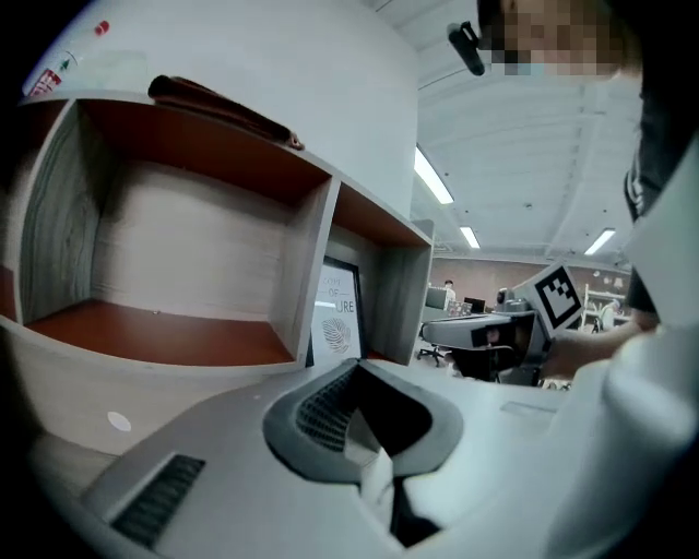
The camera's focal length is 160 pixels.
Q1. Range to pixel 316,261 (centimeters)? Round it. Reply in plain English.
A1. Relative to the camera, pixel 316,261 sits at a depth of 16 cm.

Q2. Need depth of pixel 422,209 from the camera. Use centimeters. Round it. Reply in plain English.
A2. The camera sees pixel 422,209 at a depth of 290 cm.

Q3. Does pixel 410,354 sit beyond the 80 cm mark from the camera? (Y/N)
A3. N

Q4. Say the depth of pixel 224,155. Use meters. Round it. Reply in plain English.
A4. Along the camera's viewing axis, pixel 224,155 is 0.13 m out.

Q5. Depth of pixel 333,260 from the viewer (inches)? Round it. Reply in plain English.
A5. The range from the camera to pixel 333,260 is 12 in.

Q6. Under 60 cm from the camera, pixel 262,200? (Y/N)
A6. Y

